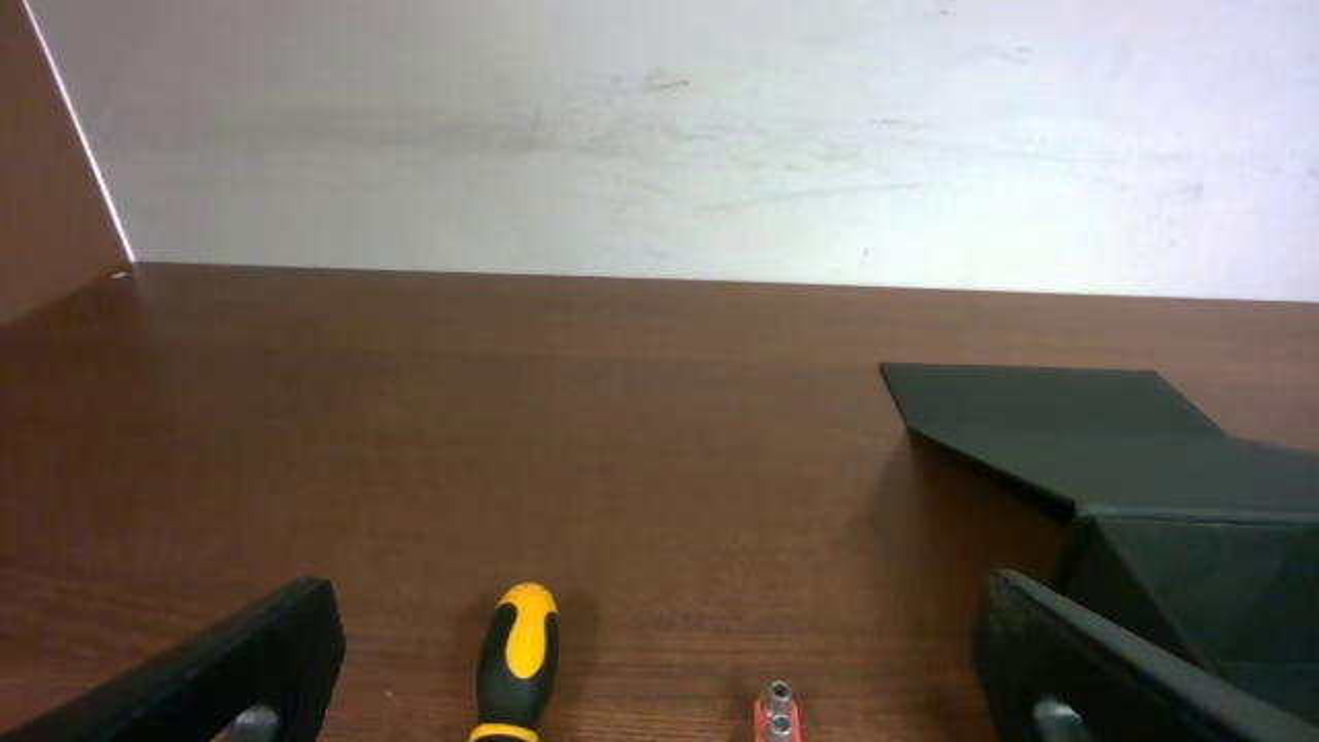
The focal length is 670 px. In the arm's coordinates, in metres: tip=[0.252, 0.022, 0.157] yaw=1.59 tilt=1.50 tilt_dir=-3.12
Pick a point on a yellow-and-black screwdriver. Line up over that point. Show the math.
Yellow-and-black screwdriver: pixel (520, 650)
Spot straight below the gripper: below the image
Error right in the image ~ -0.049 m
Error up in the image ~ 0.097 m
Image right, in the arm's axes = (cos(yaw), sin(yaw)) = (cos(1.59), sin(1.59)) = (-0.019, 1.000)
Image up, in the arm's axes = (-sin(yaw), cos(yaw)) = (-1.000, -0.019)
Move = error right * image right + error up * image up = -0.049 * (-0.019, 1.000) + 0.097 * (-1.000, -0.019) = (-0.096, -0.051) m
Goal = tip + move = (0.252, 0.022) + (-0.096, -0.051) = (0.156, -0.029) m
Distance to move = sqrt((-0.096)**2 + (-0.051)**2) = 0.109 m
Lined up already (within 0.02 m)? 0.109 >= 0.02, so no
